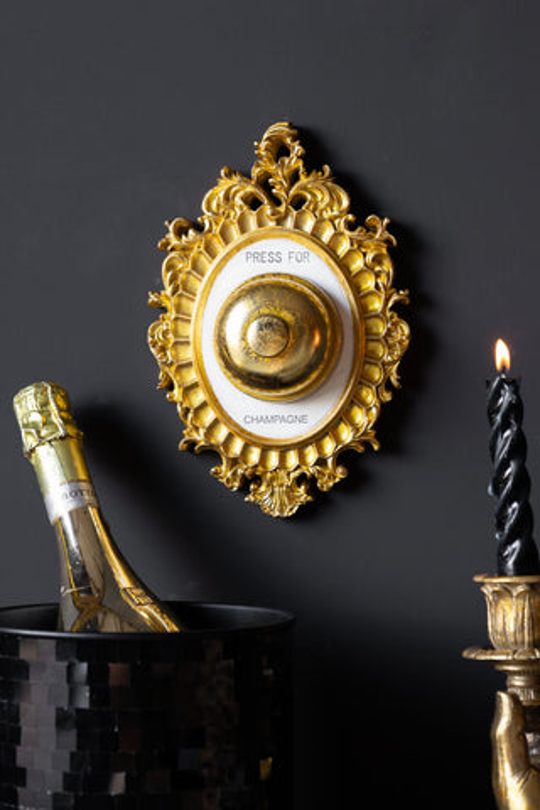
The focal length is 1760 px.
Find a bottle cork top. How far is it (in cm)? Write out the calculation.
Pixel: (44, 415)
Edge pixels: (34, 383), (53, 441)
Span in pixels = sqrt((53 - 34)**2 + (441 - 383)**2) = 61 px
True span ~ 3.8 cm
Depth = focal length * true span / span in pixels = 1760 * 3.8 / 61 = 109.6 cm
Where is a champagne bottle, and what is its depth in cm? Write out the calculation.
Pixel: (81, 525)
Edge pixels: (29, 385), (122, 631)
Span in pixels = sqrt((122 - 29)**2 + (631 - 385)**2) = 263 px
True span ~ 16.4 cm
Depth = focal length * true span / span in pixels = 1760 * 16.4 / 263 = 109.7 cm
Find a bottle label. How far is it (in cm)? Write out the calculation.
Pixel: (70, 498)
Edge pixels: (46, 508), (93, 488)
Span in pixels = sqrt((93 - 46)**2 + (508 - 488)**2) = 51 px
True span ~ 3.2 cm
Depth = focal length * true span / span in pixels = 1760 * 3.2 / 51 = 110.4 cm
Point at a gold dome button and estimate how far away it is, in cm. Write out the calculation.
Pixel: (277, 336)
Edge pixels: (232, 380), (324, 292)
Span in pixels = sqrt((324 - 232)**2 + (380 - 292)**2) = 127 px
True span ~ 8.1 cm
Depth = focal length * true span / span in pixels = 1760 * 8.1 / 127 = 112.3 cm
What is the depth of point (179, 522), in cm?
116.3
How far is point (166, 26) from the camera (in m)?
1.179
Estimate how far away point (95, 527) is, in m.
1.101
